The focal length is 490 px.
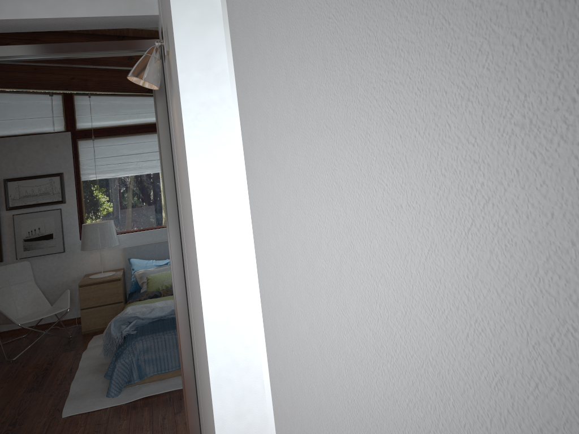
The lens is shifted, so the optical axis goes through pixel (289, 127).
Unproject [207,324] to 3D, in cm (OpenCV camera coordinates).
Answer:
(-24, 57, 144)

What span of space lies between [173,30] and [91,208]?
199 inches

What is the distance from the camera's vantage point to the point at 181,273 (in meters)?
2.18

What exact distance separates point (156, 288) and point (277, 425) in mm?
4914

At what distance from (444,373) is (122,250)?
242 inches

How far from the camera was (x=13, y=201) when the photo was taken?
18.3ft

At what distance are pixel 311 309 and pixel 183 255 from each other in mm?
1885

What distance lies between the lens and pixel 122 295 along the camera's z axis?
5222 mm

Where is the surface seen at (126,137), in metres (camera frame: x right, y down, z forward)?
(-2.02, 0.12, 6.13)

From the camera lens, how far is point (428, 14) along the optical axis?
20 centimetres

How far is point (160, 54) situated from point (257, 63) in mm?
1384

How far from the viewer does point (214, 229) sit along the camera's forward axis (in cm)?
148

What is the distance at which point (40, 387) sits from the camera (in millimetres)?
3794

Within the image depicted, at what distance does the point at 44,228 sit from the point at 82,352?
5.55ft

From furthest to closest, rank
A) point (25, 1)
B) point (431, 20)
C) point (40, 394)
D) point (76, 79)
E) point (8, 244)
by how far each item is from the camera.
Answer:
point (76, 79), point (8, 244), point (40, 394), point (25, 1), point (431, 20)

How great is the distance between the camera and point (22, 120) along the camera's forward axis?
5.83 meters

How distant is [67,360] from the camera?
4.34m

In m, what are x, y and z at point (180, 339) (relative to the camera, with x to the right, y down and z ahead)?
(-0.47, 0.92, 2.14)

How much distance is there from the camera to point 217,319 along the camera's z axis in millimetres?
1448

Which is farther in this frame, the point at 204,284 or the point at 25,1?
the point at 25,1

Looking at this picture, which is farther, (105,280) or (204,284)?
(105,280)

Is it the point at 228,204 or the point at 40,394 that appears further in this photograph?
the point at 40,394

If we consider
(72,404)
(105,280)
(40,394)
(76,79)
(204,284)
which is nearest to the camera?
(204,284)
